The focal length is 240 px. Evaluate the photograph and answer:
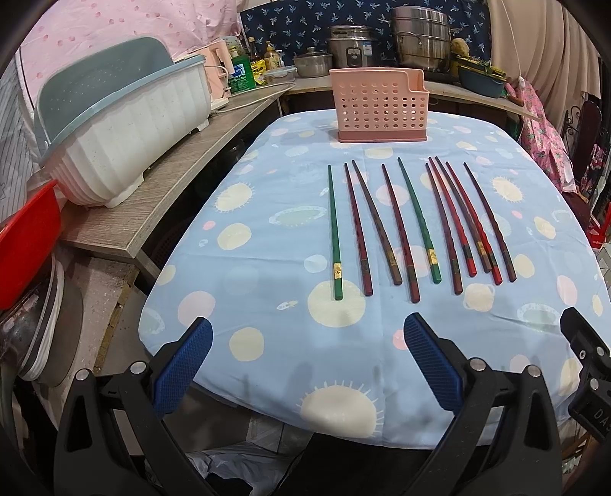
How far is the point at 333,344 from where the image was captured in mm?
189

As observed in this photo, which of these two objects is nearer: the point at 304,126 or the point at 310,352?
the point at 310,352

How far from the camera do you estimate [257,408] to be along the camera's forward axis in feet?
0.559

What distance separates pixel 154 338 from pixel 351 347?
0.217 meters

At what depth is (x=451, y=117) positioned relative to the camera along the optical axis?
480mm

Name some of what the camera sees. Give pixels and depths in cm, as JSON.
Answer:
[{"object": "chopsticks", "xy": [402, 230], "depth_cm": 25.3}, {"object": "wooden counter", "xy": [168, 191], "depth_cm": 29.2}, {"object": "pink perforated utensil holder", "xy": [380, 107], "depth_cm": 35.8}, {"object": "table", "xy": [267, 237], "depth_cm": 28.7}, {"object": "blue spotted tablecloth", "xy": [267, 343], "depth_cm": 19.8}]

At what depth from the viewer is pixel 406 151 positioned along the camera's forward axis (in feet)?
1.210

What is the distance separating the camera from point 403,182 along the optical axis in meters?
0.314

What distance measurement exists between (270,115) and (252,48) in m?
0.638

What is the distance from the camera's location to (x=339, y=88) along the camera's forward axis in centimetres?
34.5

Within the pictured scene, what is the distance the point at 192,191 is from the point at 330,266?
2.187 ft

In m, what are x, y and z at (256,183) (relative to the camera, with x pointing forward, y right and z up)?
(0.373, -0.082, 0.106)

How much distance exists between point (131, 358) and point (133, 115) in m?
0.405

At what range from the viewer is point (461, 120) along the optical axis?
46.3 centimetres

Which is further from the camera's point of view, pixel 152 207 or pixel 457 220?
pixel 152 207

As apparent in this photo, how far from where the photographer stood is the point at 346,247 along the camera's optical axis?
0.256 m

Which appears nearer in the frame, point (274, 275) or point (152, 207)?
point (274, 275)

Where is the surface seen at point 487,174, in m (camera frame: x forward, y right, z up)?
(0.299, 0.311, 0.125)
